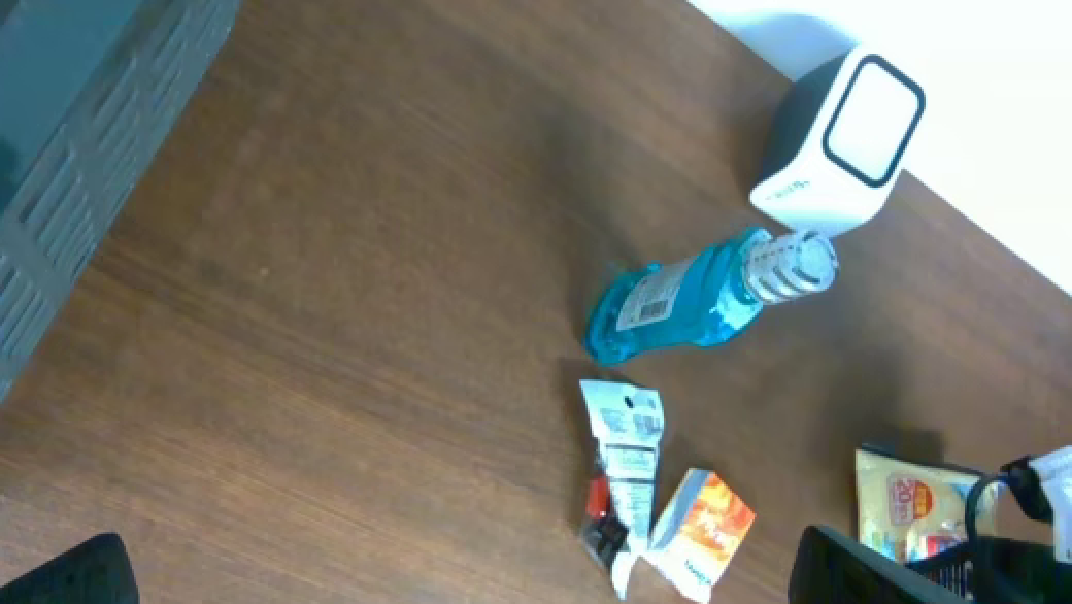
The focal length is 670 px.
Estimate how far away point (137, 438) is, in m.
0.358
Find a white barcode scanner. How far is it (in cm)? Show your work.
Pixel: (848, 116)
Edges: (776, 118), (899, 167)
Size in the image = √((899 - 776)² + (167 - 118)²) = 132 px
Actual size ≈ 10.0 cm
Depth = focal length · actual size / size in the image = 670 · 10.0 / 132 = 50.8 cm
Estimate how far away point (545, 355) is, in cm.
45.8
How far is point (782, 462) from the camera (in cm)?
52.3
